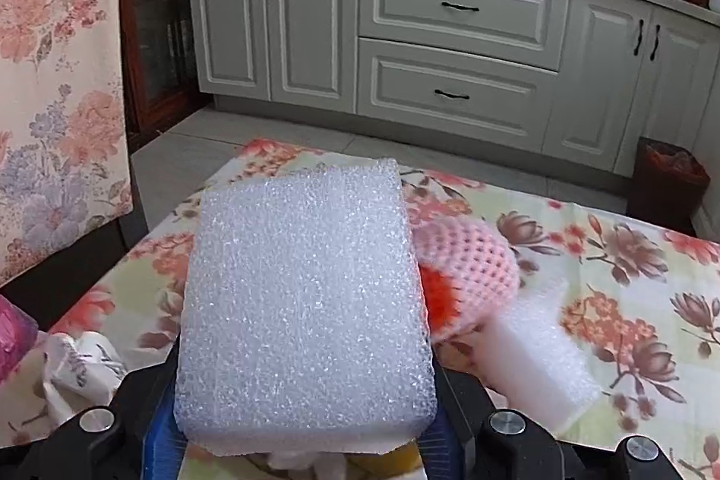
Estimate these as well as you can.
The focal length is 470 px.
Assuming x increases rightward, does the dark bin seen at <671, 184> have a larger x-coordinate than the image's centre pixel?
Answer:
yes
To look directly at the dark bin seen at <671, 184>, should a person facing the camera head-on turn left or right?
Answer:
left
